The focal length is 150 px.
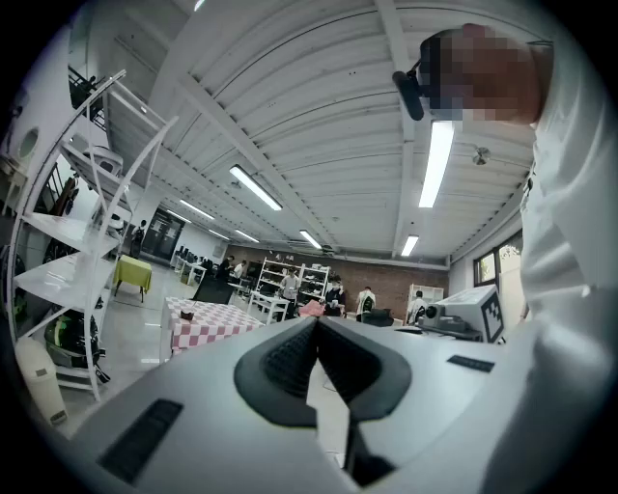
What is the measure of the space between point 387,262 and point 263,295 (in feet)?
12.84

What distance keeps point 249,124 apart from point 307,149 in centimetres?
84.6

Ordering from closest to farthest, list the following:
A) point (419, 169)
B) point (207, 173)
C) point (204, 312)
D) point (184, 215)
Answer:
1. point (204, 312)
2. point (419, 169)
3. point (207, 173)
4. point (184, 215)

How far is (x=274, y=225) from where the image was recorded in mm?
4868

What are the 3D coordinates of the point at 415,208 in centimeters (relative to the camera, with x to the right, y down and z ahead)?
(189.3, -68.6, 227.8)

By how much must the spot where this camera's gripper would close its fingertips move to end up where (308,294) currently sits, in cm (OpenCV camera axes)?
(-9.8, 162.2, 481.4)

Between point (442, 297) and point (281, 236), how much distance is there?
5775 mm

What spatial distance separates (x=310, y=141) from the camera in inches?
64.57

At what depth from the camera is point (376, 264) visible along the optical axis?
4735mm

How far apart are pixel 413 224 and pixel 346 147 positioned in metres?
2.20

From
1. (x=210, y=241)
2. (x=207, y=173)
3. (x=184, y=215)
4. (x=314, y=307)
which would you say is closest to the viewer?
(x=207, y=173)

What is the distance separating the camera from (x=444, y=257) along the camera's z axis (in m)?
3.70

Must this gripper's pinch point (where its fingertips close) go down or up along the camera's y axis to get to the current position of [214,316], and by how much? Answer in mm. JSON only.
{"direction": "down", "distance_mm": 560}

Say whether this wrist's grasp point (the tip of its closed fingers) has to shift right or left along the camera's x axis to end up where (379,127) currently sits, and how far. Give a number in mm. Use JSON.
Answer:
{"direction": "right", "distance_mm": 733}

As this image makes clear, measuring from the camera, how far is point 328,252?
5.21 meters

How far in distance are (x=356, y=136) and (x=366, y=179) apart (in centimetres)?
74.6

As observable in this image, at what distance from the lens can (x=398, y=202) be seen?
2.29 meters

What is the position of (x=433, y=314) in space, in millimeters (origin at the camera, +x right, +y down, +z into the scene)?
(177, 98, 164)

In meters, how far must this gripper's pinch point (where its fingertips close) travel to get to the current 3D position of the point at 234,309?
1.78

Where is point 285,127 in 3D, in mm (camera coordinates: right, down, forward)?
(-319, -1474, 1502)

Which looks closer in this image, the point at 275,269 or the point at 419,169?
the point at 419,169

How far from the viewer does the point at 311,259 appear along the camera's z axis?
5.62m

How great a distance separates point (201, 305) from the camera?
1.19 meters

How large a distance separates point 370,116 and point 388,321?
300.6 centimetres

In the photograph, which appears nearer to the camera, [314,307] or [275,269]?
[314,307]

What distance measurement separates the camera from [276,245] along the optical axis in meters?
5.81

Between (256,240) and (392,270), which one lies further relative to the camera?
(256,240)
